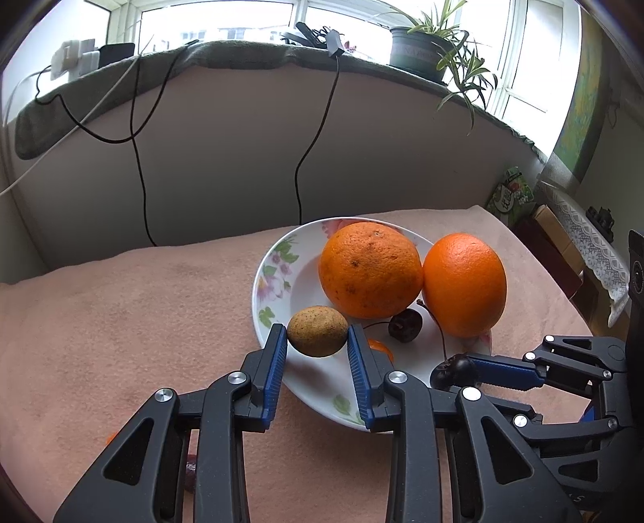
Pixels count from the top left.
Q1. For the spot at (257,373) and the spot at (409,207), whose distance to the camera is larger?
A1. the spot at (409,207)

Q2. I want to know how far the spot at (401,418) is from the camera. Give it in cm. Round it. Write numbers in words.
A2. six centimetres

Q3. Can you tell how far the spot at (248,293) is from the camera? Give it in cm. Round it. Write numbers in words.
A3. eighteen centimetres

